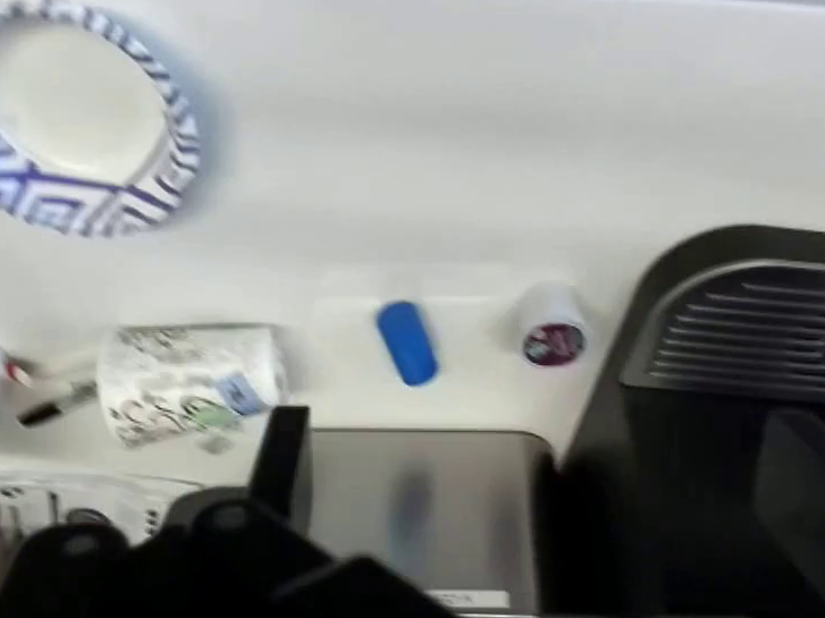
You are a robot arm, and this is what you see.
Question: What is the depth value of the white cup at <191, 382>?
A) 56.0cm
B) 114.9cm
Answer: A

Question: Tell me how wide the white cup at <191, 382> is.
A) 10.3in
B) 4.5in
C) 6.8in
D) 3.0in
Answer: D

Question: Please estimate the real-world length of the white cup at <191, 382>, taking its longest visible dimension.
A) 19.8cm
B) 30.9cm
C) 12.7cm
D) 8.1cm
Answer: C

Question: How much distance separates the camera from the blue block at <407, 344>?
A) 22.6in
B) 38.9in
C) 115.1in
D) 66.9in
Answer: A

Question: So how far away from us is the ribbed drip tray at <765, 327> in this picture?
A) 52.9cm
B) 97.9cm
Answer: A

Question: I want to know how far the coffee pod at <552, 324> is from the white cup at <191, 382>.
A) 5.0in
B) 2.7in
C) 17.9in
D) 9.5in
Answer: D

